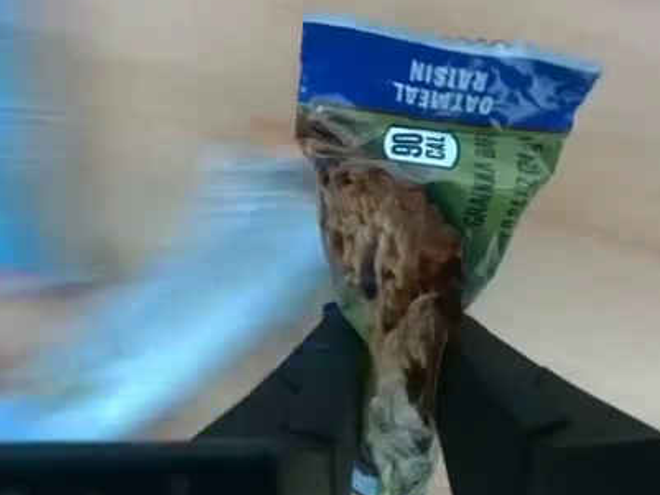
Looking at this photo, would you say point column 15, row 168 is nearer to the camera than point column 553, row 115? nope
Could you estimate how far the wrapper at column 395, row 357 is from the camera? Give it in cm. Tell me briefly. Depth: 8.5 cm.
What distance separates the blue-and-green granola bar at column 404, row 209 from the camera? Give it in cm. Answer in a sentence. It's about 8.4 cm away.
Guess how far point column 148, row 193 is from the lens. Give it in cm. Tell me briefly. Roughly 16.4 cm from the viewpoint.
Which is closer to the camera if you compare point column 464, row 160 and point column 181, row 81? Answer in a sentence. Point column 464, row 160 is the nearer one.
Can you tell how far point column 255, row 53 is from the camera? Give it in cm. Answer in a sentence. Its depth is about 13.6 cm.
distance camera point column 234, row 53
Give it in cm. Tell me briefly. Maybe 13.8 cm.
